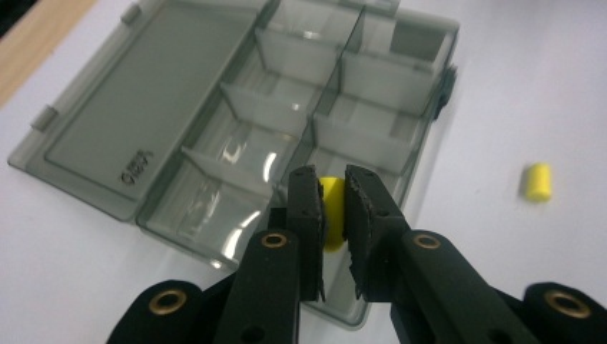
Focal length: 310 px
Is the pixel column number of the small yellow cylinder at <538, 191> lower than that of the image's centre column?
No
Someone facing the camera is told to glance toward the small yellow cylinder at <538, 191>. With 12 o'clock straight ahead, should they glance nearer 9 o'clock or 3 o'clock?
9 o'clock
